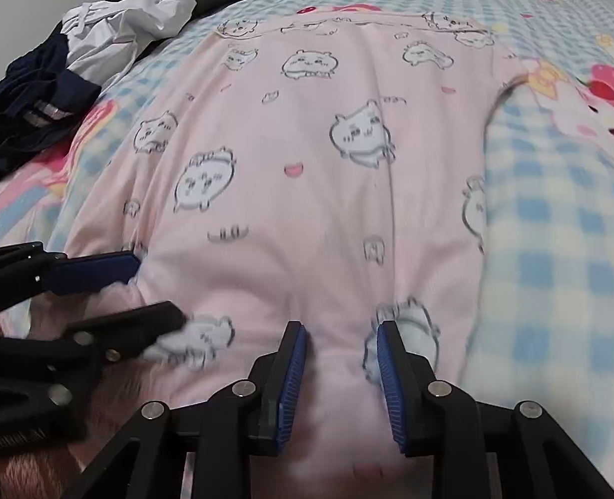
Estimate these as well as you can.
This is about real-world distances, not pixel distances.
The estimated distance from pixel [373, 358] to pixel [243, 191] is 9 cm.
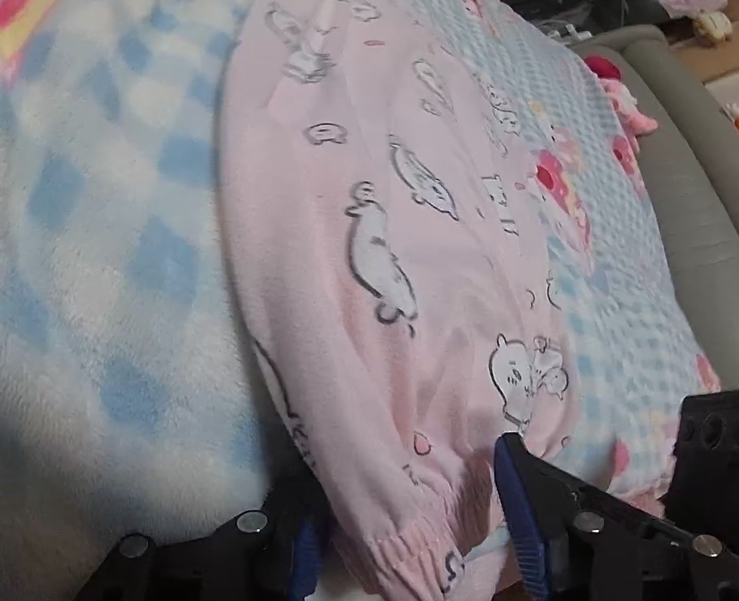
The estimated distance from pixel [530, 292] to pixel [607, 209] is 58 cm.
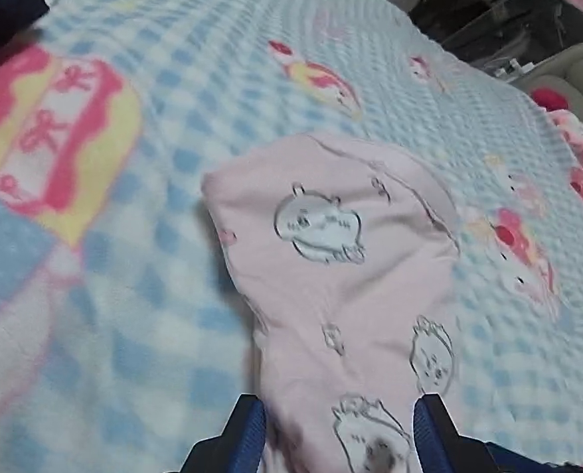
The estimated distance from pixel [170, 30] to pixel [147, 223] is 18 cm.
